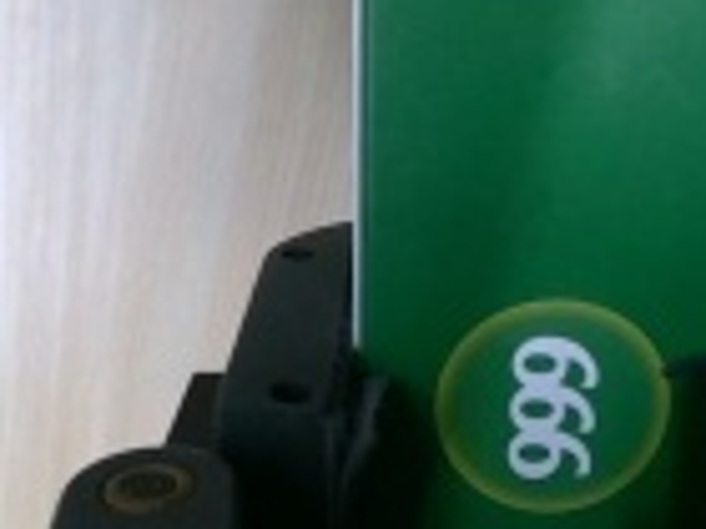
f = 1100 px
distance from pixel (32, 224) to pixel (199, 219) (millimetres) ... 40
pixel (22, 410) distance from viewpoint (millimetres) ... 281
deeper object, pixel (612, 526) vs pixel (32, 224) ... pixel (32, 224)
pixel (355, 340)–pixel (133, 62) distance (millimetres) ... 173
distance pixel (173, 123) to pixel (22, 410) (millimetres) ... 87
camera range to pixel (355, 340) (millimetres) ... 87
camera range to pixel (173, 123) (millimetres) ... 248
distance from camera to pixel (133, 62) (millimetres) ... 245
